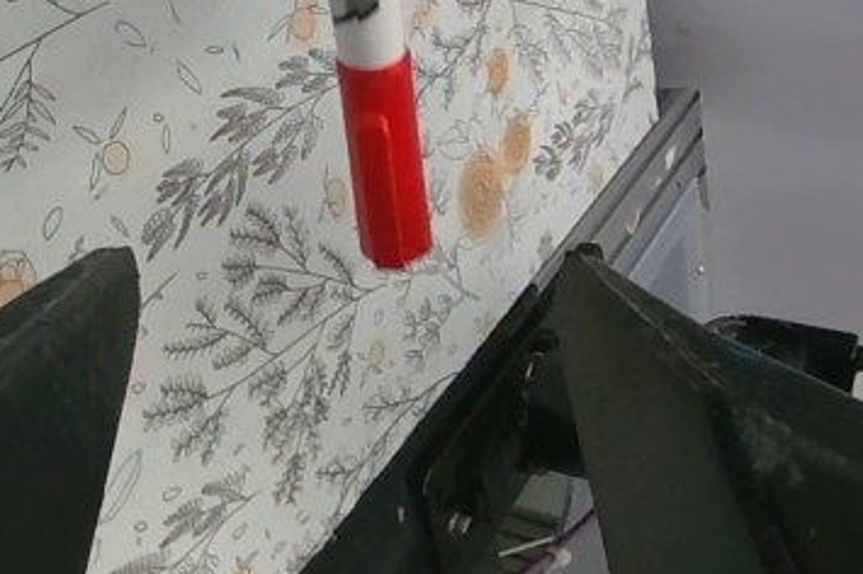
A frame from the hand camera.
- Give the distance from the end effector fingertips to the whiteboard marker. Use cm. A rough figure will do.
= 3
